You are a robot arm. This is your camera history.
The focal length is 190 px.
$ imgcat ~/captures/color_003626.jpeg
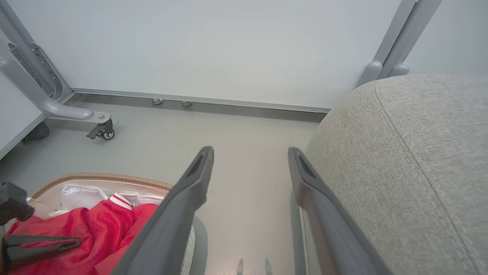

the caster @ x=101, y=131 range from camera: 53.0 centimetres.
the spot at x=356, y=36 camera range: 40.9 centimetres.
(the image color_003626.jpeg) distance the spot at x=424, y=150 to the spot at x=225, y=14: 42.8 centimetres.
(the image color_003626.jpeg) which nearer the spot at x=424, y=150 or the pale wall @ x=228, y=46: The spot at x=424, y=150.
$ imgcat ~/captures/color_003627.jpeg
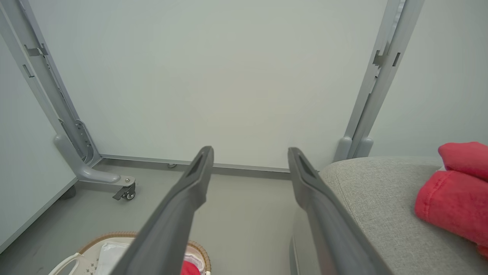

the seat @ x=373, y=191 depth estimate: 27.7 centimetres.
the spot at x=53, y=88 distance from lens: 57.2 centimetres.
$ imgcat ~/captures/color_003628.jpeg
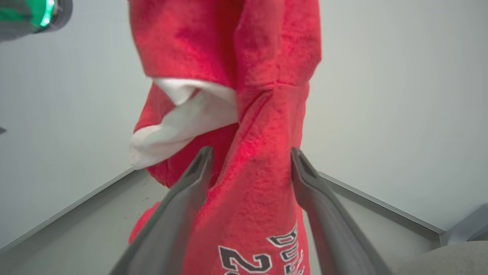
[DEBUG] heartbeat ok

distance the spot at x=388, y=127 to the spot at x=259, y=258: 51.6 centimetres.
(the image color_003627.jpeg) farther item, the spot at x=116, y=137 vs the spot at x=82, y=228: The spot at x=116, y=137.
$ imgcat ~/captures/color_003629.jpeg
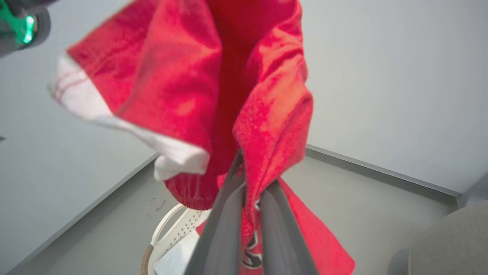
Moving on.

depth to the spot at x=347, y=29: 41.5 centimetres.
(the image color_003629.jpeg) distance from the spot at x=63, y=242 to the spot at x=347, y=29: 93.8 centimetres.
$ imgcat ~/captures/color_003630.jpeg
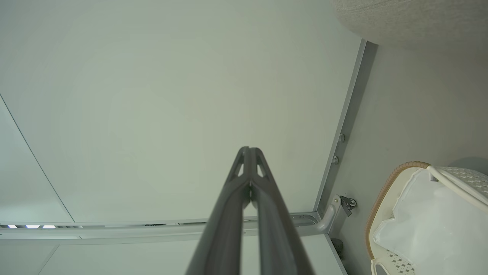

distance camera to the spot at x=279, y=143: 71.6 centimetres.
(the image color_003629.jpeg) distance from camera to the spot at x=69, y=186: 45.0 centimetres.
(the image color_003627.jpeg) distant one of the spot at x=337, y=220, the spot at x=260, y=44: The spot at x=260, y=44.
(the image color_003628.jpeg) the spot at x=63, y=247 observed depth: 46.8 centimetres.
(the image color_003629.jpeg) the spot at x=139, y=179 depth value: 67.5 centimetres.
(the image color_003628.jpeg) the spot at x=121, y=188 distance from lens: 62.9 centimetres.
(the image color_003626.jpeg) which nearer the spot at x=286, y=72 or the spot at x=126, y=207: The spot at x=126, y=207.
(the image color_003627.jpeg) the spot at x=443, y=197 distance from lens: 20.3 centimetres.
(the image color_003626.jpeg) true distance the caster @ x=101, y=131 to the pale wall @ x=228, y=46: 43.7 centimetres.
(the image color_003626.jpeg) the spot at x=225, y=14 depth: 40.8 centimetres.
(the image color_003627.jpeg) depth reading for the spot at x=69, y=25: 49.1 centimetres.
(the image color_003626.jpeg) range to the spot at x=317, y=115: 64.7 centimetres.
